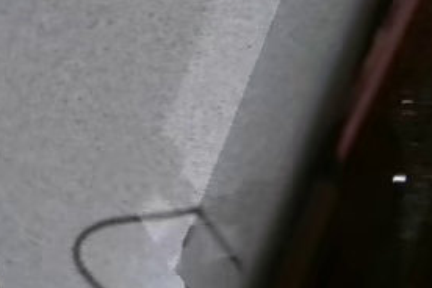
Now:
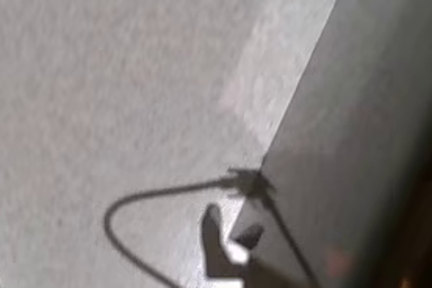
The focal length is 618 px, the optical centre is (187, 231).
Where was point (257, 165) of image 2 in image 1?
[199, 195]
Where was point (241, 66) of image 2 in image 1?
[180, 100]
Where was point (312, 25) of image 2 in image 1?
[246, 58]
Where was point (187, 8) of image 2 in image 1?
[125, 46]
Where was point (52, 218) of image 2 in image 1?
[1, 258]
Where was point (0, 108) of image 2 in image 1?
out of view
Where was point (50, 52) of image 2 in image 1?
out of view
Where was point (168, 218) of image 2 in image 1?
[116, 252]
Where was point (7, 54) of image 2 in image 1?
out of view
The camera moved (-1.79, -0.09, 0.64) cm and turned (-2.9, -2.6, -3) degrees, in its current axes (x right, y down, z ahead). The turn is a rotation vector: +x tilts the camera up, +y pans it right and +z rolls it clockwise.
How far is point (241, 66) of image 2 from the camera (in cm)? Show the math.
Same point in image 1: (180, 100)
Lens distortion: small
Without the rotation = (180, 100) rotated by (2.9, 2.6, 3) degrees = (216, 67)
Disparity in x = 216 − 241 = -25 px
Pixels from centre = 216 − 187 = 29 px
Depth = (focal length × move right − pixels from centre × move ahead) ÷ disparity = (618 × (-1.79) − 29 × 0.64) ÷ (-25) = (-1106.22 − 18.56) ÷ (-25) = -1124.78 ÷ (-25) = 45.0 cm
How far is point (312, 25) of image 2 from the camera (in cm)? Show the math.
Same point in image 1: (246, 58)
Lens distortion: small
Without the rotation = (246, 58) rotated by (2.9, 2.6, 3) degrees = (286, 27)
Disparity in x = 286 − 312 = -26 px
Pixels from centre = 286 − 187 = 99 px
Depth = (focal length × move right − pixels from centre × move ahead) ÷ disparity = (618 × (-1.79) − 99 × 0.64) ÷ (-26) = (-1106.22 − 63.36) ÷ (-26) = -1169.58 ÷ (-26) = 45.0 cm
